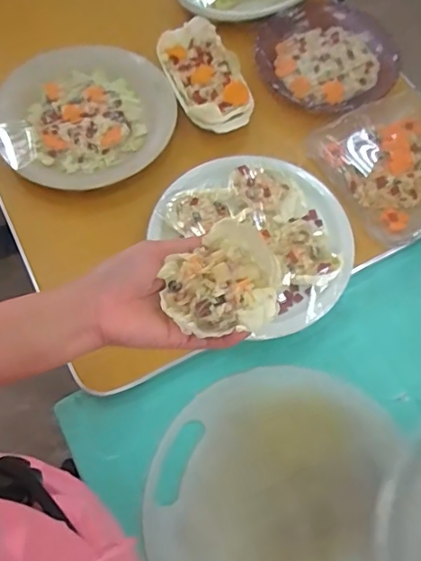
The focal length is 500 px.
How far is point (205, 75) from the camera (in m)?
0.690
